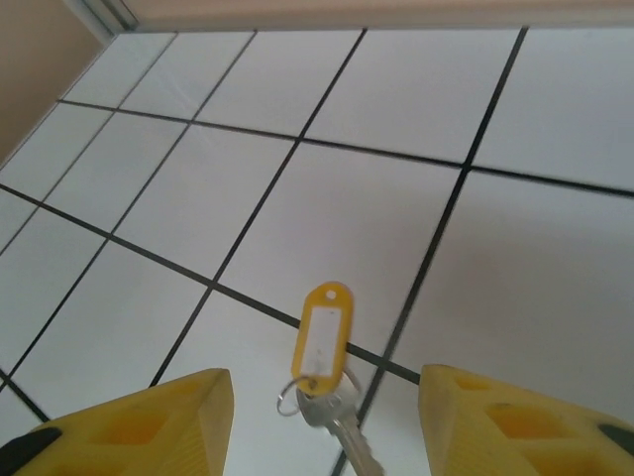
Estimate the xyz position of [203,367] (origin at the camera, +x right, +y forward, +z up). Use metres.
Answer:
(-0.054, 0.186, -0.060)

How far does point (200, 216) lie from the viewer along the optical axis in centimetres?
23.6

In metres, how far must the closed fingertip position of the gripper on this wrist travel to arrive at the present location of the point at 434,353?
0.074

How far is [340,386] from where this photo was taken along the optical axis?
0.159 meters

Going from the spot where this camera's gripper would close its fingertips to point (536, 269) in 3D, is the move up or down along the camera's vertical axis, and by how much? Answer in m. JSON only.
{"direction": "up", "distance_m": 0.024}

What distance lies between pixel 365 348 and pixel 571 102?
0.493 feet

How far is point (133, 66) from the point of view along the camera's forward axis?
0.367m

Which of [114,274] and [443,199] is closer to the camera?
[443,199]

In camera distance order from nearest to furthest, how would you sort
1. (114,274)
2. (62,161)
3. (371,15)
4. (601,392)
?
(601,392) < (114,274) < (371,15) < (62,161)

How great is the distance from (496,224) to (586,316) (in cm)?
4.9

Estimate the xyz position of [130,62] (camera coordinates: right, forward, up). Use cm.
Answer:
(-18.0, 37.3, 17.2)

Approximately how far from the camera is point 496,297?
0.154 m

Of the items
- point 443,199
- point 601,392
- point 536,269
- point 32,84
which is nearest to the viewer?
point 601,392

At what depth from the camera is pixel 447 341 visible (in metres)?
0.153

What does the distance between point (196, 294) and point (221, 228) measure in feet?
0.132

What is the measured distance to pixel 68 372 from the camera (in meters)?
0.214

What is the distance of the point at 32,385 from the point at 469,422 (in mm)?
248

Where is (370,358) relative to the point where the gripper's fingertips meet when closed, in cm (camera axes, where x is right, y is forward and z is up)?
(2.0, 6.7, -1.3)

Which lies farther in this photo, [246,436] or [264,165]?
[264,165]

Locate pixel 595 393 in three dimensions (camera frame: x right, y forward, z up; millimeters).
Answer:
(92, 128, -50)

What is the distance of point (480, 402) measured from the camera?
0.232 feet

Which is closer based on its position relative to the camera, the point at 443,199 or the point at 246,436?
the point at 246,436

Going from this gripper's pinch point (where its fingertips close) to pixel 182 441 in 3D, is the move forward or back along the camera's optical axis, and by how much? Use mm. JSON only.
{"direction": "back", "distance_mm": 30}

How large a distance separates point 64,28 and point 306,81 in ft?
1.129

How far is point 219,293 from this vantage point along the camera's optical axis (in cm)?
20.4

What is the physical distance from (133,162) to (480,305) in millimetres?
258

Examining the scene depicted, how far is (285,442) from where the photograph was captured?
0.156m
